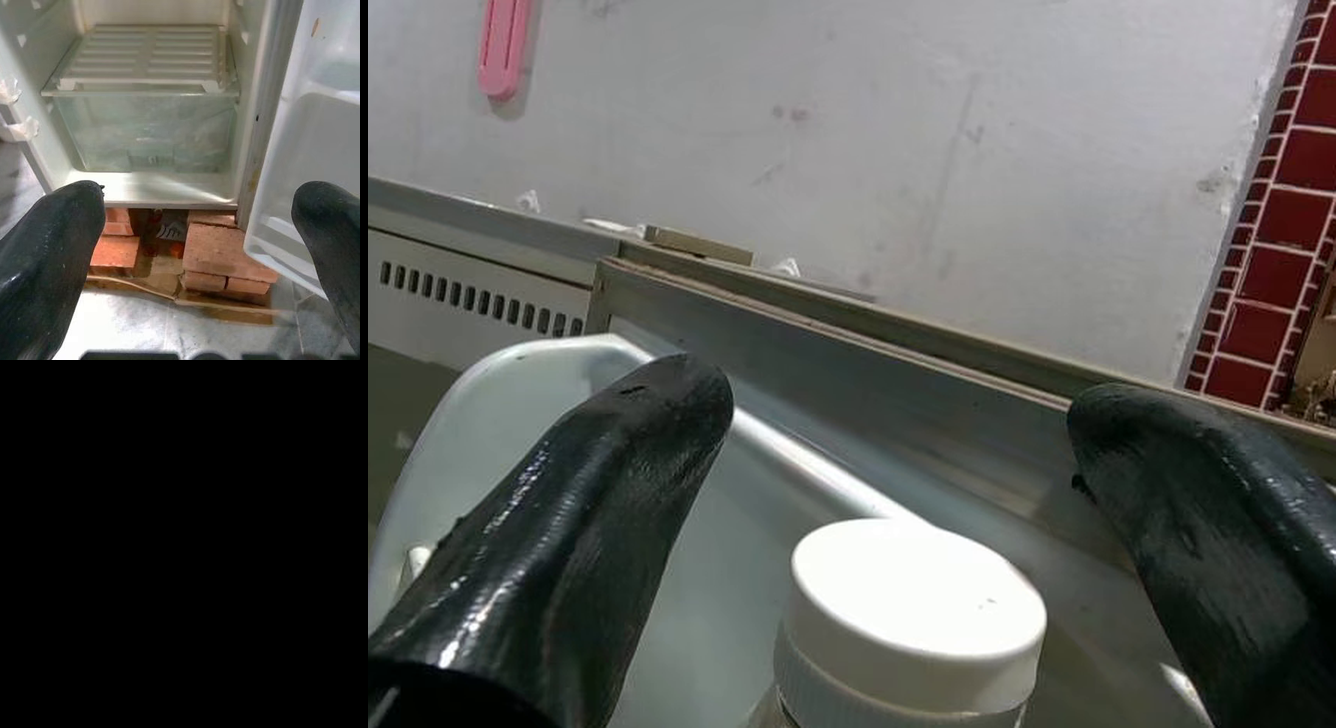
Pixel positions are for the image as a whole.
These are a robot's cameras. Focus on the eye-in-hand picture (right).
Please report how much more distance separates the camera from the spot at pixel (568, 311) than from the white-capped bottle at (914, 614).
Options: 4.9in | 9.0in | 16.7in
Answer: 16.7in
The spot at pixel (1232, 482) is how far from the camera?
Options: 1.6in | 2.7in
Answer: 2.7in
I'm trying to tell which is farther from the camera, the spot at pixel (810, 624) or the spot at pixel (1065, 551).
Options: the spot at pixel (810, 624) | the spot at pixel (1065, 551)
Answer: the spot at pixel (1065, 551)
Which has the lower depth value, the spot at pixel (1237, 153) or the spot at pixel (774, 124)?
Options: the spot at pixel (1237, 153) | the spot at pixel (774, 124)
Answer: the spot at pixel (1237, 153)
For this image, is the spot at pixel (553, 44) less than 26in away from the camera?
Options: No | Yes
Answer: No
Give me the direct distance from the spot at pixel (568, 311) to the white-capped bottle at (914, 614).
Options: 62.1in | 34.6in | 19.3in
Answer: 19.3in
